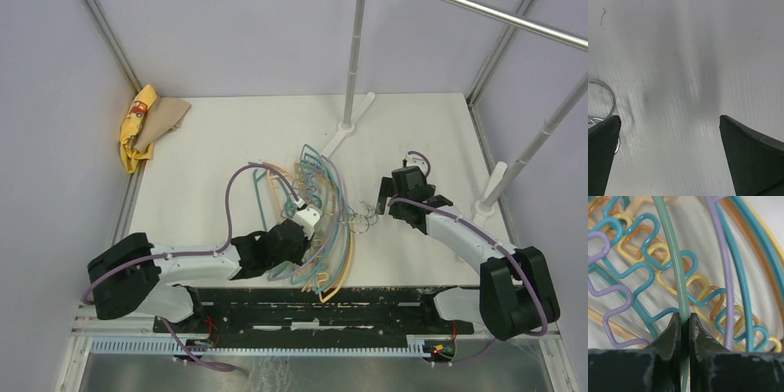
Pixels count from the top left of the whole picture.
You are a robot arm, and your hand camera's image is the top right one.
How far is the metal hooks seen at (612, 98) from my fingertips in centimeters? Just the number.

7.8

